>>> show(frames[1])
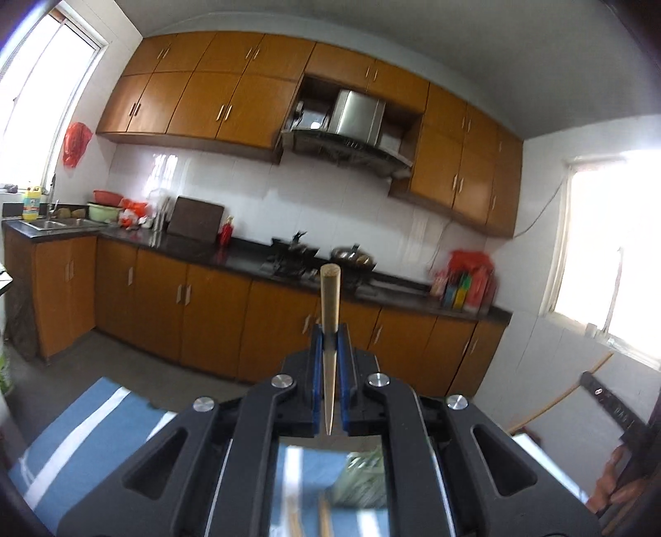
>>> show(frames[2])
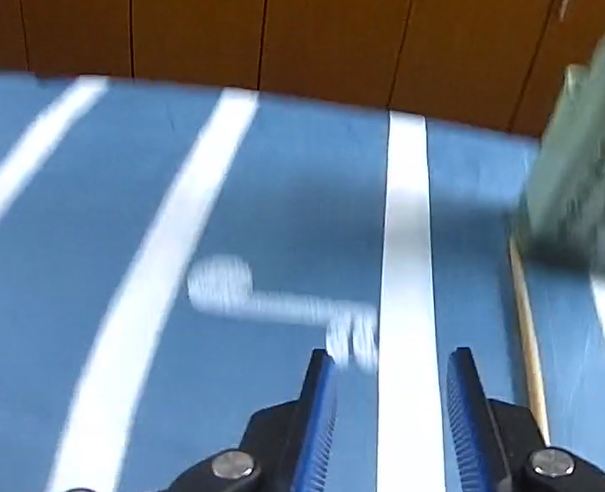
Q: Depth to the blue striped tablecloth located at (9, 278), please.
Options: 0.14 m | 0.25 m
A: 0.25 m
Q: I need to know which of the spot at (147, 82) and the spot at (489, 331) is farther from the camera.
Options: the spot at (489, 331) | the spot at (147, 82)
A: the spot at (147, 82)
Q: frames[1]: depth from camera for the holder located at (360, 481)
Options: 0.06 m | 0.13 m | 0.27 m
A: 0.27 m
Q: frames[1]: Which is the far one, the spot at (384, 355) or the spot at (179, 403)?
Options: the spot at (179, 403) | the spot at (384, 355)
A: the spot at (384, 355)
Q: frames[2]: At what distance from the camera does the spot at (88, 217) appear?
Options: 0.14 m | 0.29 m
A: 0.29 m
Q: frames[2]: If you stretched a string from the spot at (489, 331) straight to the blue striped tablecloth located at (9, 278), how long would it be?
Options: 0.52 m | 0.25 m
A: 0.25 m
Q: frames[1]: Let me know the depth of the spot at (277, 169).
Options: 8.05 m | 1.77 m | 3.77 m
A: 1.77 m
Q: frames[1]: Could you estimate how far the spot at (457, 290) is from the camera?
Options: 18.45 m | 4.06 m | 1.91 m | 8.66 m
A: 1.91 m
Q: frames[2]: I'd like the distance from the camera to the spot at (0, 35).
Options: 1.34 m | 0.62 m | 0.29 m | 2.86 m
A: 1.34 m
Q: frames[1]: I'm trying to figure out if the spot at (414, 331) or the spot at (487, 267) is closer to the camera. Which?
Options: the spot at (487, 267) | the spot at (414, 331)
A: the spot at (414, 331)
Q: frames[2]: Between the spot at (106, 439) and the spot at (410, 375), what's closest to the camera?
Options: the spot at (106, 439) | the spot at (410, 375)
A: the spot at (106, 439)
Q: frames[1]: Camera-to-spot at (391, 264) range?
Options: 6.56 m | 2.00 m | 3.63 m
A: 2.00 m
